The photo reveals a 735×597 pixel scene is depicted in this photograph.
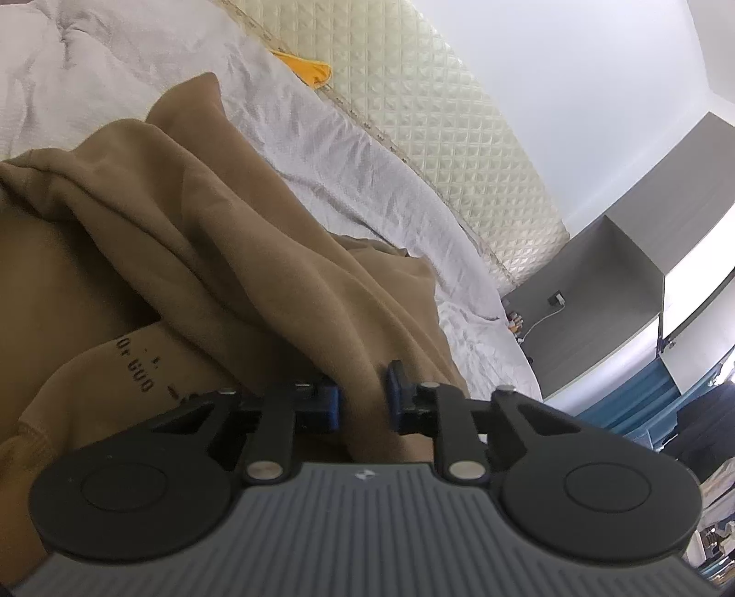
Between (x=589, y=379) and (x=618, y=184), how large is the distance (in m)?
1.069

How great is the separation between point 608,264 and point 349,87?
66.34 inches

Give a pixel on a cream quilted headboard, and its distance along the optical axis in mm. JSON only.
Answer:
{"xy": [437, 129], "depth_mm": 1022}

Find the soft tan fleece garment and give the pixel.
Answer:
[193,221]

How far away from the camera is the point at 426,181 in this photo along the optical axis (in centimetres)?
112.8

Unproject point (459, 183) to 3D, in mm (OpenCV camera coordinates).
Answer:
(323, -379, 1162)

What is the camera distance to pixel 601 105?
1106 mm

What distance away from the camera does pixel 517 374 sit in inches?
38.77

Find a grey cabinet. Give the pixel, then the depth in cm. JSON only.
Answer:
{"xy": [611, 294], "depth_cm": 156.4}

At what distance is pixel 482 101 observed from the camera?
3.256 ft

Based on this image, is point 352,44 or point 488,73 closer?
point 352,44

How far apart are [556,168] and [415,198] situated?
939 millimetres

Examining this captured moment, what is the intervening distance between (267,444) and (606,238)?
1.966 m

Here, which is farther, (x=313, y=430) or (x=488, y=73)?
(x=488, y=73)

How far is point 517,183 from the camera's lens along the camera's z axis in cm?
121.7

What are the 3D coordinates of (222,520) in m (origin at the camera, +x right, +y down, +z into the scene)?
(-0.025, 0.039, 0.045)

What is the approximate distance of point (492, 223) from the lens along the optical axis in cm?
130.1

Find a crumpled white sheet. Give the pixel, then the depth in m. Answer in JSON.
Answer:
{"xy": [322, 138], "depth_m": 0.647}

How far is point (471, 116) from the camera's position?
40.20 inches

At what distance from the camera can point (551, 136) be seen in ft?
3.911

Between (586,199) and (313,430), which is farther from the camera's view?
(586,199)
